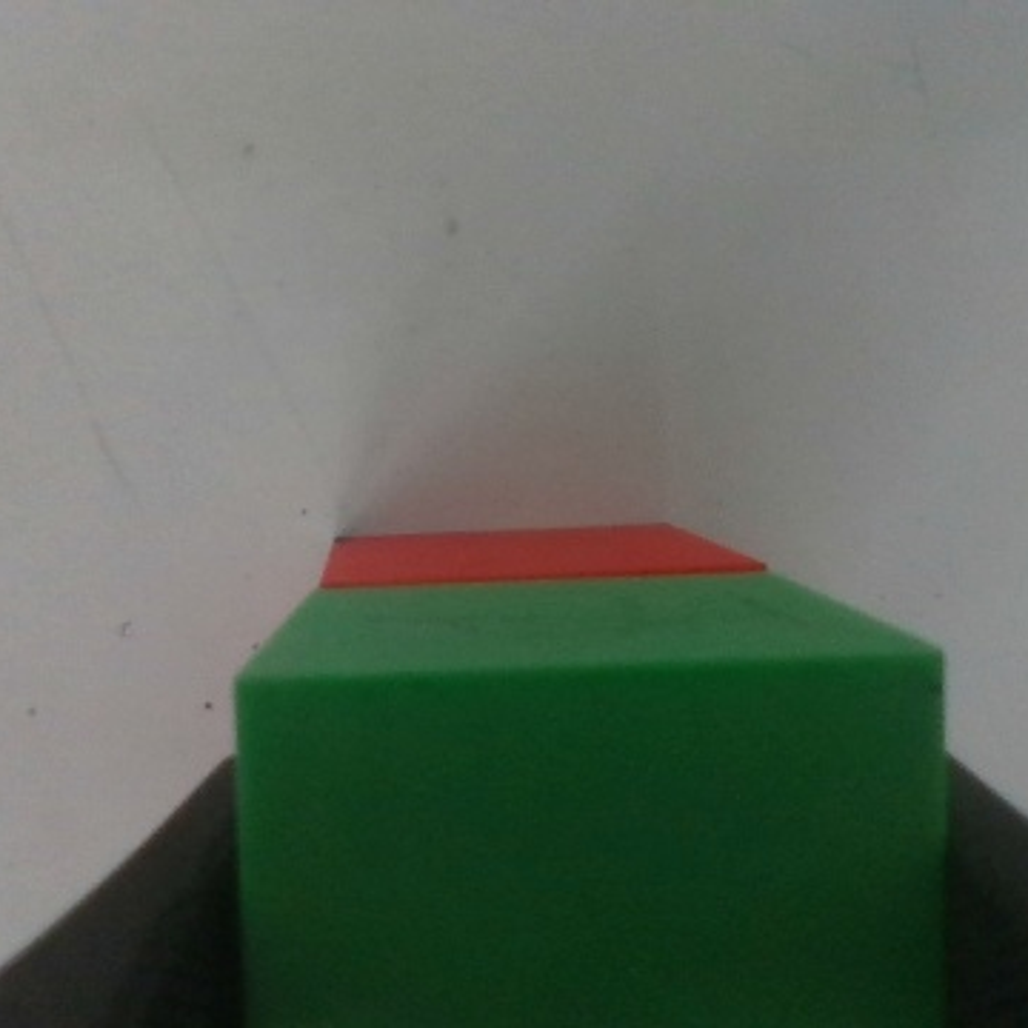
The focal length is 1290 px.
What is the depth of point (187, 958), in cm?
8.7
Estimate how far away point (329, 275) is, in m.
0.186
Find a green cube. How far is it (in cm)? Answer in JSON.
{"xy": [592, 815], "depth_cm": 9.4}
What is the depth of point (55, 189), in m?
0.179
